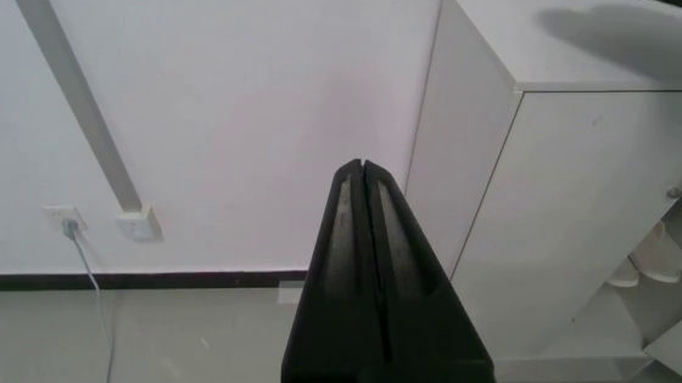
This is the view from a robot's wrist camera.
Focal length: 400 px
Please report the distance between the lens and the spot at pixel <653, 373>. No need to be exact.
It's about 106 centimeters away.
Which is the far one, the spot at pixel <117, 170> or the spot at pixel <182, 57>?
The spot at pixel <117, 170> is more distant.
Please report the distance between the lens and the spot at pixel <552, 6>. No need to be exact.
55 centimeters or so.
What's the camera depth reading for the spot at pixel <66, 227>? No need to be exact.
92 centimeters or so.
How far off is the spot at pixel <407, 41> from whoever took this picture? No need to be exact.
The depth is 68 centimeters.
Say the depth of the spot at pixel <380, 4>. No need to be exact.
About 64 centimeters.
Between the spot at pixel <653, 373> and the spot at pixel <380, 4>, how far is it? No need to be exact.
About 117 centimeters.
